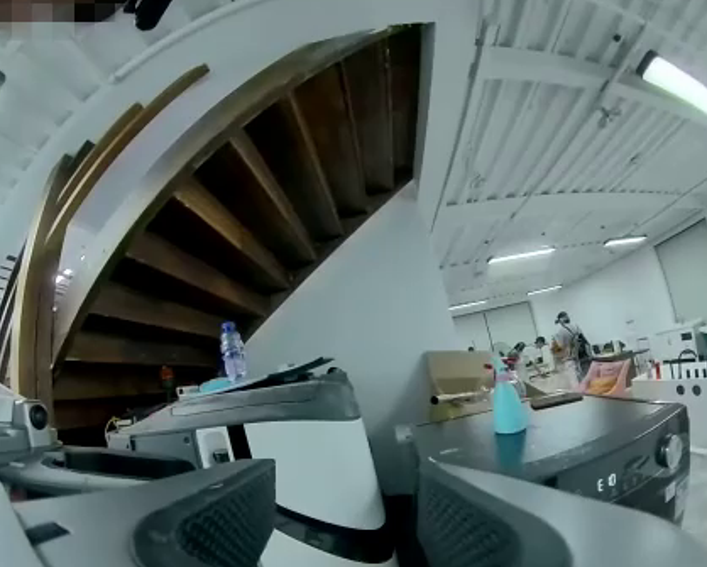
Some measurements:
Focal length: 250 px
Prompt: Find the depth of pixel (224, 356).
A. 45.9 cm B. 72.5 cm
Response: B

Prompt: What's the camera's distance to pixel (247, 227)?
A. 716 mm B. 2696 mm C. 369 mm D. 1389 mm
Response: D

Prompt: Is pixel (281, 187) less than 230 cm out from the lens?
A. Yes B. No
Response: A

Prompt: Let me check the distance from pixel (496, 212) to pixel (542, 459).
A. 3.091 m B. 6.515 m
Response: A

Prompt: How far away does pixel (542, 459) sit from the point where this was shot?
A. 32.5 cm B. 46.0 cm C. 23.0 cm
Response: A

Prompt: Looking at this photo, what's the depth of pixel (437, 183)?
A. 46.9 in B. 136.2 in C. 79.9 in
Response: C

